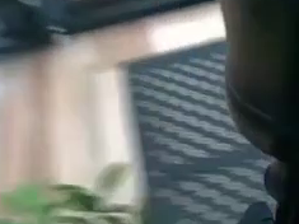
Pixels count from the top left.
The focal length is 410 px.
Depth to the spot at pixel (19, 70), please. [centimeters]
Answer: 60.4cm
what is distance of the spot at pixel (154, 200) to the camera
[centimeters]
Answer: 23.5cm
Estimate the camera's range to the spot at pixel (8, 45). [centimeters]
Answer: 62.1cm
